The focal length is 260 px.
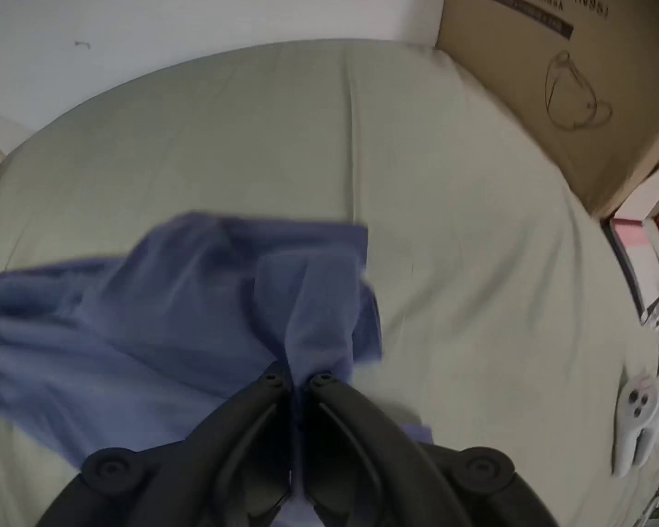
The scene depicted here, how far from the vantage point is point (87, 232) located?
198 mm

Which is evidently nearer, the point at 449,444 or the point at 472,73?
the point at 449,444

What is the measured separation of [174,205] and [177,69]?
0.433 metres

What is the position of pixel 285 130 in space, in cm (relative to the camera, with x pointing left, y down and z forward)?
(4.7, -15.2, 26.9)

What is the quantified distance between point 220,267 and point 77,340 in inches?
6.09

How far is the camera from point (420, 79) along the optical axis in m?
0.364

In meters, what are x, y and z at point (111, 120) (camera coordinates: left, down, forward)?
(0.381, -0.259, 0.304)

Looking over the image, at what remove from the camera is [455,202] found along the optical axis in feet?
0.761

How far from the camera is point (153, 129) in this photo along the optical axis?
10.93 inches

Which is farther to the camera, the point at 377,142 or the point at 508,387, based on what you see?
the point at 377,142

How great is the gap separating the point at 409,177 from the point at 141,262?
25.8 centimetres

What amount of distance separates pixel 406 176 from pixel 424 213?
0.046 meters

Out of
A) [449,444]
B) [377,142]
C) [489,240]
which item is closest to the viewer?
[449,444]

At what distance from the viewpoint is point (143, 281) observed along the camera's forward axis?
0.173m

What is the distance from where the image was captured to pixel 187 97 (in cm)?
31.7

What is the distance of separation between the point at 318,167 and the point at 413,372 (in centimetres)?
19.5

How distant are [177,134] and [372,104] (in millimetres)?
259

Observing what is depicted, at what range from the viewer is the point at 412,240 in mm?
209

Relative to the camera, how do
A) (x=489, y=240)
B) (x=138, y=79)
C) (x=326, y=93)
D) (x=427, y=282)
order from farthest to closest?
1. (x=138, y=79)
2. (x=326, y=93)
3. (x=489, y=240)
4. (x=427, y=282)

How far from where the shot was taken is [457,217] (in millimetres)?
224

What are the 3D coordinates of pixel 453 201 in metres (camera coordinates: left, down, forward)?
(-0.121, -0.058, 0.232)

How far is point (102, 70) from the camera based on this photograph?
359 millimetres
